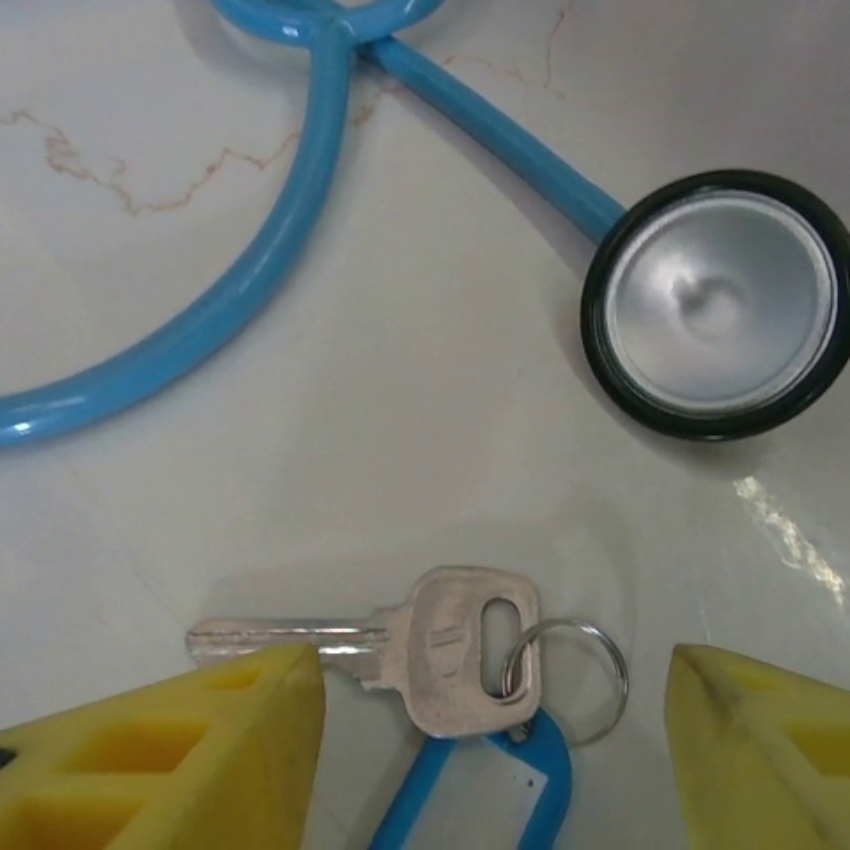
1. Does the TCP fall short of the blue stethoscope at pixel [723, 310] after 90 millimeters along its heading?
Options: No | Yes
No
2. does the gripper's pointing line pass within 30 millimeters of the blue stethoscope at pixel [723, 310]
Options: Yes | No
No
3. How far ahead of your fingertips is the key at pixel [415, 647], counting only the way the gripper faces? Measure in mm.
9 millimeters.
4. What up/down adjustment of the end effector, in its own frame, centers it on the blue tag at pixel [475, 792]? Measure in mm.
Down by 17 millimeters.
5. can u tell if the key at pixel [415, 647] is left or right of gripper
Options: right | left
left
6. Find the distance between the blue tag at pixel [475, 792] and the camera.
Options: 151 millimeters | 371 millimeters | 96 millimeters | 237 millimeters
96 millimeters
7. how much to nudge the hand left or right for the blue tag at pixel [475, 792]
Measure in mm.
Left by 3 millimeters.
